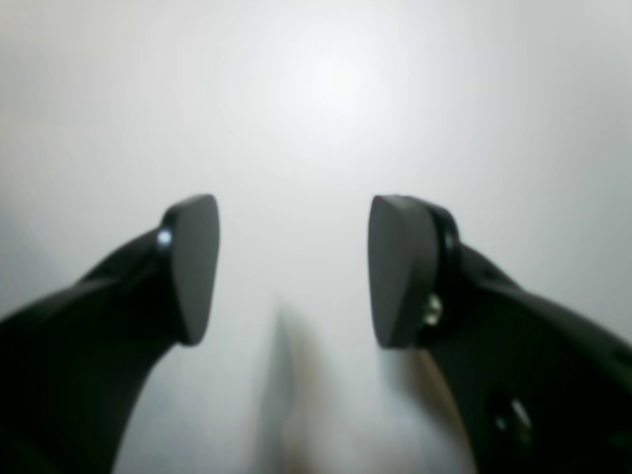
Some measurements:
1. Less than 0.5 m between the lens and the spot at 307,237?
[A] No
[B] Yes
B
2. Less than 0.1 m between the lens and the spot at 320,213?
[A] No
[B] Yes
A
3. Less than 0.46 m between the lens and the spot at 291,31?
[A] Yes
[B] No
A
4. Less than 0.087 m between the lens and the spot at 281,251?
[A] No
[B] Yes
A
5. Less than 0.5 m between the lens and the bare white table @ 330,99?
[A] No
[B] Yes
B
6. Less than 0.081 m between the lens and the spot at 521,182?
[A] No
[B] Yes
A
